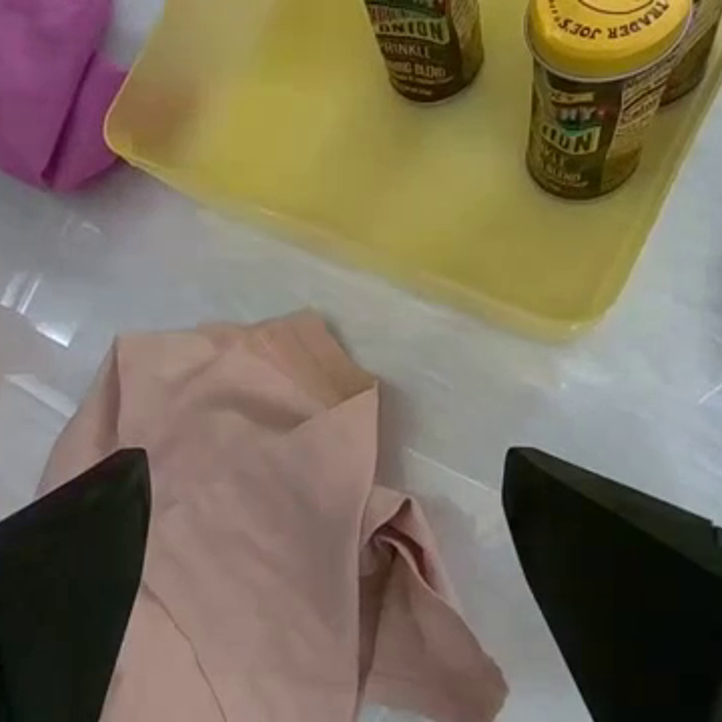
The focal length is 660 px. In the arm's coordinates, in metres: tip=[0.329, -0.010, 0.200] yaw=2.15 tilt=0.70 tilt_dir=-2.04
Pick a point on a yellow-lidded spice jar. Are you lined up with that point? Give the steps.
Yellow-lidded spice jar: at (418, 43)
Going straight down, the gripper lands at: (475, 504)
Gap right in the image ≈ -0.006 m
Gap up in the image ≈ 0.206 m
Image right, in the arm's axes = (cos(yaw), sin(yaw)) = (cos(2.15), sin(2.15)) = (-0.547, 0.837)
Image up, in the arm's axes = (-sin(yaw), cos(yaw)) = (-0.837, -0.547)
Move = gap right × image right + gap up × image up = -0.006 × (-0.547, 0.837) + 0.206 × (-0.837, -0.547) = (-0.169, -0.118) m
New position = tip + move = (0.329, -0.010) + (-0.169, -0.118) = (0.160, -0.128) m
Distance to move = √((-0.169)² + (-0.118)²) = 0.206 m
Lined up (within 0.02 m)? 0.206 ≥ 0.02, so no
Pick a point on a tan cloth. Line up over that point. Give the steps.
Tan cloth: at (297, 622)
Going straight down, the gripper lands at: (475, 504)
Gap right in the image ≈ -0.077 m
Gap up in the image ≈ -0.051 m
Image right, in the arm's axes = (cos(yaw), sin(yaw)) = (cos(2.15), sin(2.15)) = (-0.547, 0.837)
Image up, in the arm's axes = (-sin(yaw), cos(yaw)) = (-0.837, -0.547)
Move = gap right × image right + gap up × image up = -0.077 × (-0.547, 0.837) + (-0.051) × (-0.837, -0.547) = (0.085, -0.037) m
New position = tip + move = (0.329, -0.010) + (0.085, -0.037) = (0.414, -0.047) m
Distance to move = √(0.085² + (-0.037)²) = 0.093 m
Lined up before the move (within 0.02 m)? 0.093 ≥ 0.02, so no
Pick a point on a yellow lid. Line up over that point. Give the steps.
Yellow lid: at (596, 39)
Going straight down, the gripper lands at: (475, 504)
Gap right in the image ≈ 0.059 m
Gap up in the image ≈ 0.143 m
Image right, in the arm's axes = (cos(yaw), sin(yaw)) = (cos(2.15), sin(2.15)) = (-0.547, 0.837)
Image up, in the arm's axes = (-sin(yaw), cos(yaw)) = (-0.837, -0.547)
Move = gap right × image right + gap up × image up = 0.059 × (-0.547, 0.837) + 0.143 × (-0.837, -0.547) = (-0.152, -0.029) m
New position = tip + move = (0.329, -0.010) + (-0.152, -0.029) = (0.177, -0.039) m
Distance to move = √((-0.152)² + (-0.029)²) = 0.155 m
Lined up before the move (within 0.02 m)? 0.155 ≥ 0.02, so no
